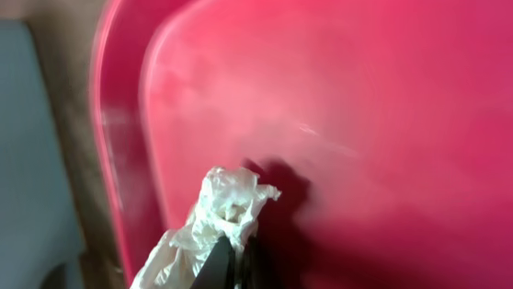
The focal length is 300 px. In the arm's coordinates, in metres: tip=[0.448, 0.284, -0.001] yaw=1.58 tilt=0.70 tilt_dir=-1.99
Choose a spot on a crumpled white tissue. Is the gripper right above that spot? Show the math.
Crumpled white tissue: pixel (221, 218)
Spot straight below the gripper: (251, 241)
Gap right in the image ≈ 0.002 m
Gap up in the image ≈ 0.015 m
Image right, in the arm's axes = (cos(yaw), sin(yaw)) = (cos(1.58), sin(1.58)) = (-0.009, 1.000)
Image up, in the arm's axes = (-sin(yaw), cos(yaw)) = (-1.000, -0.009)
Move = gap right · image right + gap up · image up = 0.002 · (-0.009, 1.000) + 0.015 · (-1.000, -0.009) = (-0.015, 0.002) m
Target = tip + move = (0.448, 0.284) + (-0.015, 0.002) = (0.433, 0.286) m
Distance to move = √((-0.015)² + 0.002²) = 0.015 m
Lined up (within 0.02 m)? 0.015 < 0.02, so yes
